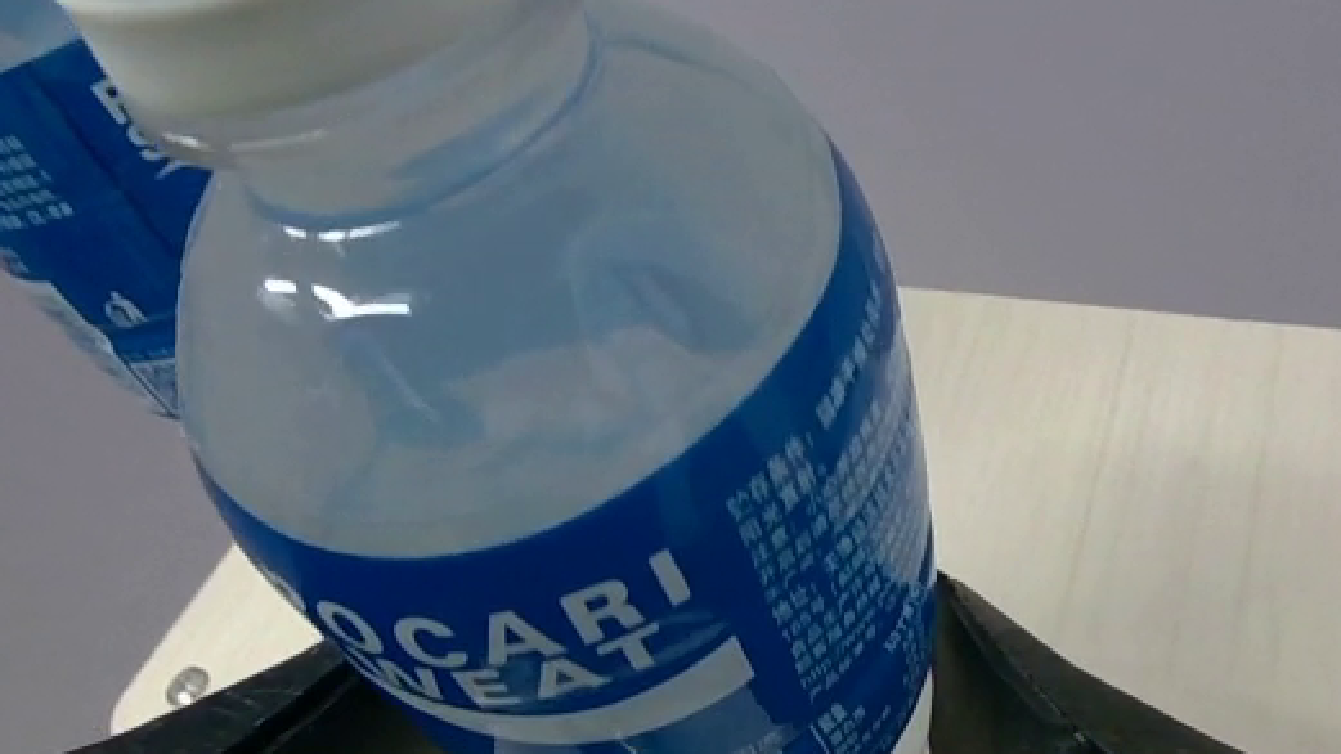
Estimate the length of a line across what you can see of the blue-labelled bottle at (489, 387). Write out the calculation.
True size ~ 6.0 cm
Edge pixels: (213, 495), (878, 236)
Size in the image = sqrt((878 - 213)**2 + (495 - 236)**2) = 714 px
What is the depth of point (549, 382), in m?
0.073
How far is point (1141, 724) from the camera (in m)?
0.090
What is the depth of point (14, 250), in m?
0.163
